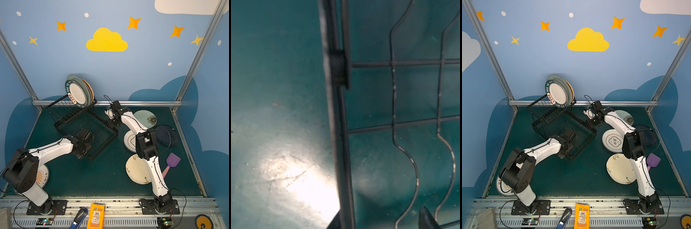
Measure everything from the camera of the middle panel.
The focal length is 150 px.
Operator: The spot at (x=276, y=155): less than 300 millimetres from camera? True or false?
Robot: True.
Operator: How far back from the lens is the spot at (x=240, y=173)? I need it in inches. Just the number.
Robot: 4.9
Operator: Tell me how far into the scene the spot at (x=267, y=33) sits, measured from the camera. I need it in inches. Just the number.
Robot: 4.5
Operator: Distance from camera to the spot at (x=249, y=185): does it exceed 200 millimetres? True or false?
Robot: False.
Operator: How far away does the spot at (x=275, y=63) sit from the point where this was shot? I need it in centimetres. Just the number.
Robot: 11.5
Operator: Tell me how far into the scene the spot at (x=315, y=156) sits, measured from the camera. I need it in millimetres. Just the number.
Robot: 125
